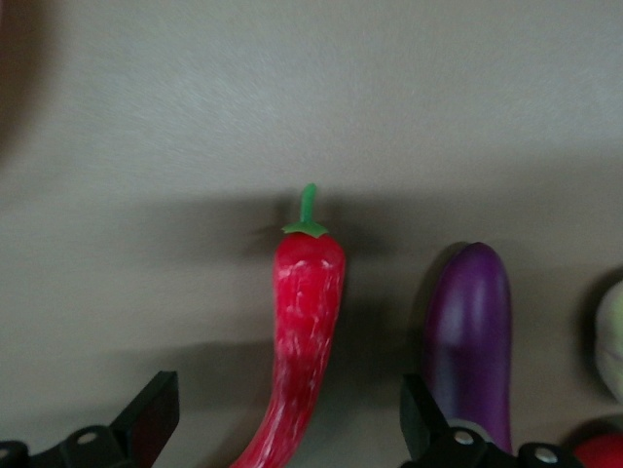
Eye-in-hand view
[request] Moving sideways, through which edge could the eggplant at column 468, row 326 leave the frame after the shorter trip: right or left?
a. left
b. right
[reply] b.
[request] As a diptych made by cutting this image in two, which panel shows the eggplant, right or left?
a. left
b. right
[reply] b.
